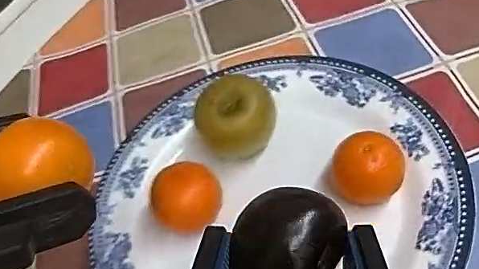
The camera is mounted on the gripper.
If the image is rotated 180 degrees, which side of the tangerine at 367,165 does the green apple end up on: left or right? Answer in JSON.
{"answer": "right"}

If this photo were mirrored horizontally, which would appear on the right, the green apple or the tangerine at 367,165? Answer in JSON.
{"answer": "the green apple"}

If pixel size alone were used to judge real size, would that method underestimate or overestimate the dark plum relative to the green apple? Answer in JSON.
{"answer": "overestimate"}

